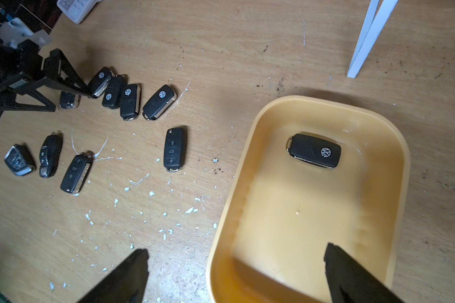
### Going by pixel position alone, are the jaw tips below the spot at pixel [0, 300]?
No.

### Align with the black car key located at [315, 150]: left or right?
The black car key located at [315, 150]? right.

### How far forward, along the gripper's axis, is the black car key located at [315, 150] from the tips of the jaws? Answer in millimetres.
Estimated 165 millimetres.

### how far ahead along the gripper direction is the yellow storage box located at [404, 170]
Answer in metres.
0.102 metres forward.

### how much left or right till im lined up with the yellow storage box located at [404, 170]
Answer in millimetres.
From here, 173 millimetres right.

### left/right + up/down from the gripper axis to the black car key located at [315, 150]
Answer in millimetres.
It's 110 millimetres right and 25 millimetres down in the gripper's frame.

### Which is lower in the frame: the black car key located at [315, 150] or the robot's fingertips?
The robot's fingertips are lower in the frame.

